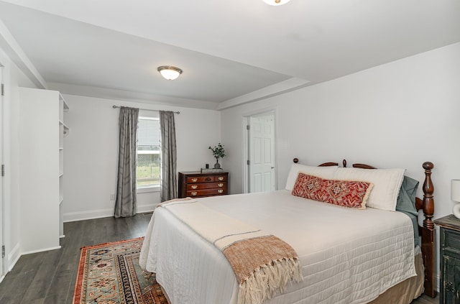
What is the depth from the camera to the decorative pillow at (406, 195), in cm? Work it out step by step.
Opposite edges: (413, 178), (406, 213)
Real size parallel to the image plane ~ 34.0 cm
Apparent size = sqrt((413 - 406)**2 + (213 - 178)**2) = 36 px
Focal length ~ 240 px
Depth = focal length * real size / apparent size = 240 * 34.0 / 36 = 226.7 cm
